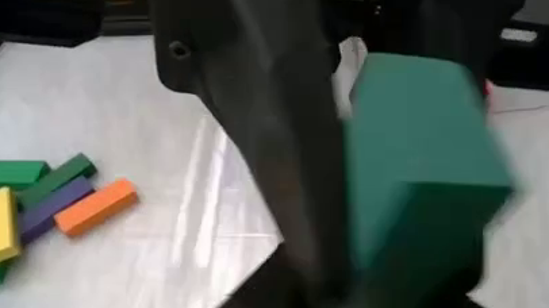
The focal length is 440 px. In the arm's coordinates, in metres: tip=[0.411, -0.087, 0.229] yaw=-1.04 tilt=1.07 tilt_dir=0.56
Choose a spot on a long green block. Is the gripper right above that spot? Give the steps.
Long green block: pixel (419, 180)
Where the gripper would land: (321, 266)
Error right in the picture ≈ 0.011 m
Error up in the picture ≈ -0.023 m (as if seen from straight overhead; perspective puts the point's pixel above the landing spot)
Picture right, in the arm's axes = (cos(yaw), sin(yaw)) = (cos(-1.04), sin(-1.04)) = (0.506, -0.862)
Picture up, in the arm's axes = (-sin(yaw), cos(yaw)) = (0.862, 0.506)
Move = error right · picture right + error up · picture up = 0.011 · (0.506, -0.862) + (-0.023) · (0.862, 0.506) = (-0.014, -0.021) m
Goal = tip + move = (0.411, -0.087) + (-0.014, -0.021) = (0.397, -0.108) m
Distance to move = √((-0.014)² + (-0.021)²) = 0.025 m
Lined up (within 0.02 m)? 0.025 ≥ 0.02, so no
